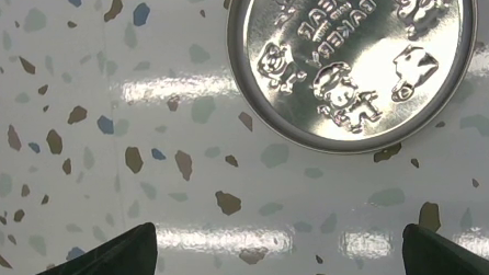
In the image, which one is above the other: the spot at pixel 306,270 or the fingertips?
The fingertips appear above the spot at pixel 306,270 in the image.
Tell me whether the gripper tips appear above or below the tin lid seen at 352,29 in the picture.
In the picture, the gripper tips are below the tin lid seen at 352,29.
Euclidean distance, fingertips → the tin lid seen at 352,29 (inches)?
Close to 5.9 inches.
